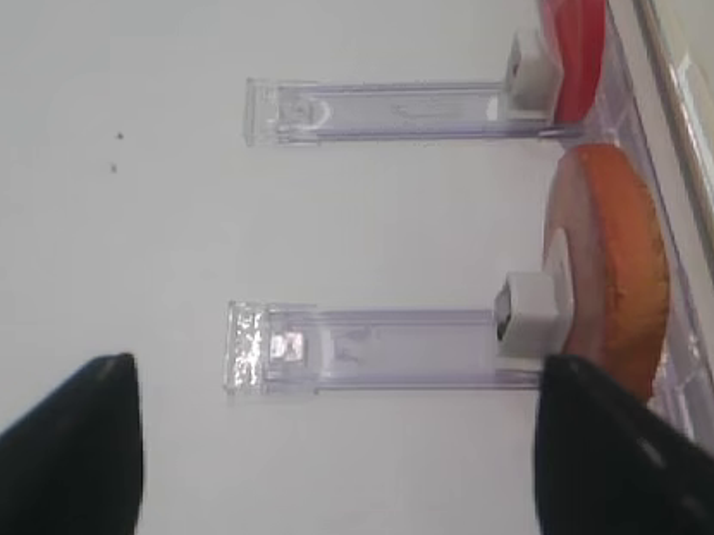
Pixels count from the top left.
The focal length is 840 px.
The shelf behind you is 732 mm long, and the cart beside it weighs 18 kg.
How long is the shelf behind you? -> 732 mm
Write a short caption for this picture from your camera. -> Two clear plastic strips with white blocks and colourful rounded pieces rest on a white surface.
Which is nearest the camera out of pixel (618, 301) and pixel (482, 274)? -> Pixel (618, 301)
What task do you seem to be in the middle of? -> Reaching toward rounded pieces on clear rails
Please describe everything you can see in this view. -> Two clear plastic strips lie parallel on a white surface, each with a white block near its right end. Next to the blocks are a red piece at the top and an orange-brown, disc-like piece below it. Two dark, blurry gripper fingers reach in from the bottom of the view.
